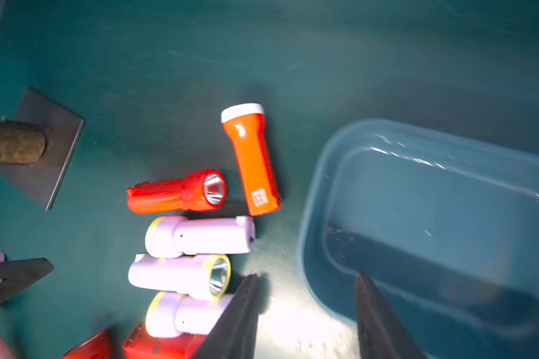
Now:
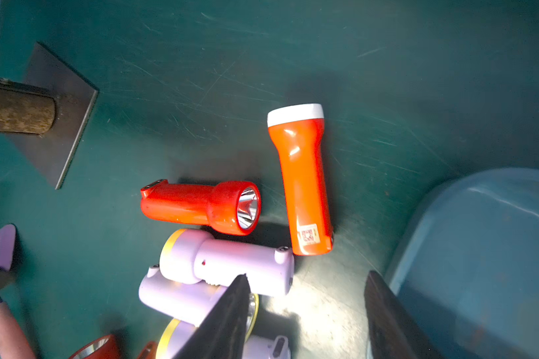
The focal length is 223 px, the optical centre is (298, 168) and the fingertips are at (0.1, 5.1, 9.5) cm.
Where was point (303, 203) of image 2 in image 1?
[253, 175]
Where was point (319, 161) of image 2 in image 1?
[263, 144]
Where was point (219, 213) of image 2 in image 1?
[192, 194]
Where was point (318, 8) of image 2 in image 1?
[255, 39]
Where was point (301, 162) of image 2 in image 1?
[249, 144]
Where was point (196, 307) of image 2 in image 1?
[178, 275]
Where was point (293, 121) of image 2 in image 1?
[240, 116]
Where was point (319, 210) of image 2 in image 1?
[266, 179]
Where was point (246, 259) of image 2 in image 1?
[215, 226]
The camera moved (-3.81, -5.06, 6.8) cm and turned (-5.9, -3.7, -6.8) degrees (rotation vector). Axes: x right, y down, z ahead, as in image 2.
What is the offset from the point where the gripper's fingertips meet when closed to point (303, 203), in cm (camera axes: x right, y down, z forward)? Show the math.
In image 1: (253, 175)
Lens distortion: small
Without the rotation = (253, 175) rotated by (5.9, 3.7, 6.8) degrees = (269, 148)
Parallax in y = 148 - 203 = -55 px
Pixels from centre = 148 - 168 = -20 px
Depth = (focal length * move down - pixels from centre * move ahead) / parallax = (223 * (-5.06) - (-20) * 6.8) / (-55) = (-1128.38 - (-136)) / (-55) = -992.38 / (-55) = 18.0 cm
Right of the camera = (x - centre x) * depth / focal length = (303 - 298) * 18.0 / 223 = 0.4 cm
Down from the camera = (y - centre y) * depth / focal length = (203 - 168) * 18.0 / 223 = 2.8 cm
Offset = (right, down, depth) - fingertips = (0.4, 2.8, 18.0) - (0.1, 5.1, 9.5) = (0.3, -2.3, 8.5) cm
Is that point where the fingertips would close? no
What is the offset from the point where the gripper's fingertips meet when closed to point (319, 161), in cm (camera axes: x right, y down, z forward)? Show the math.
In image 1: (263, 144)
Lens distortion: small
Without the rotation = (263, 144) rotated by (5.9, 3.7, 6.8) degrees = (282, 118)
Parallax in y = 118 - 161 = -43 px
Pixels from centre = 118 - 168 = -50 px
Depth = (focal length * move down - pixels from centre * move ahead) / parallax = (223 * (-5.06) - (-50) * 6.8) / (-43) = (-1128.38 - (-340)) / (-43) = -788.38 / (-43) = 18.3 cm
Right of the camera = (x - centre x) * depth / focal length = (319 - 298) * 18.3 / 223 = 1.7 cm
Down from the camera = (y - centre y) * depth / focal length = (161 - 168) * 18.3 / 223 = -0.6 cm
Offset = (right, down, depth) - fingertips = (1.7, -0.6, 18.3) - (0.1, 5.1, 9.5) = (1.6, -5.7, 8.8) cm
Is that point where the fingertips would close? no
